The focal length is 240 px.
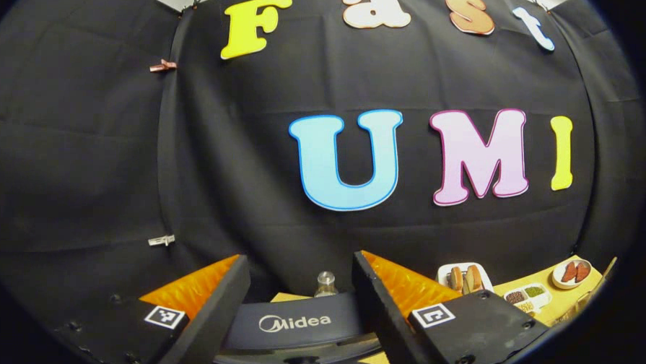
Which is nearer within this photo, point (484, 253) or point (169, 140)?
point (484, 253)

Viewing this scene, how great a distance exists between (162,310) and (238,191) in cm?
64.1

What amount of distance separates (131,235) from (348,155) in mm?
741

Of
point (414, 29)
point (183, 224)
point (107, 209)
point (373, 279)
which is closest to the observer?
point (373, 279)

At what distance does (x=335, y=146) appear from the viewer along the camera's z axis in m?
0.645

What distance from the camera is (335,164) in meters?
0.645

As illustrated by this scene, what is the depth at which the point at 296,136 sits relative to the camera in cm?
66.9

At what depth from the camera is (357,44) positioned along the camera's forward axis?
24.30 inches

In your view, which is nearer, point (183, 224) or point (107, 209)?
point (107, 209)

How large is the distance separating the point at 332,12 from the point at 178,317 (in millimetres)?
935

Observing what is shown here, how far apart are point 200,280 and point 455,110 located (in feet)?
2.357

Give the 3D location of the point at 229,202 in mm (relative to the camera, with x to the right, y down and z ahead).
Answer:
(-293, 79, 684)

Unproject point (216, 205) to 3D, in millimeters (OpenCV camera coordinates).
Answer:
(-349, 95, 702)

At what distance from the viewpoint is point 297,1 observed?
2.081 feet

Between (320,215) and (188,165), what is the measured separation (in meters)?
0.493

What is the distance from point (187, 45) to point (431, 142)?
1057 mm

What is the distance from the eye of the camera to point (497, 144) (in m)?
0.550

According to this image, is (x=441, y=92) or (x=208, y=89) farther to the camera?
(x=208, y=89)

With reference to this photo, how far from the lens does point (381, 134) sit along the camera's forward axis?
62.0 centimetres

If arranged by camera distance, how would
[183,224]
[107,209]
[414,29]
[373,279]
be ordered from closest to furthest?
[373,279] < [107,209] < [414,29] < [183,224]

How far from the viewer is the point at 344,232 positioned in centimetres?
65.0

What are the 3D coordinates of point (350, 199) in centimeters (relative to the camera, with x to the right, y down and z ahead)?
(7.7, 5.7, 63.8)

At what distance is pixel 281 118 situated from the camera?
675 millimetres
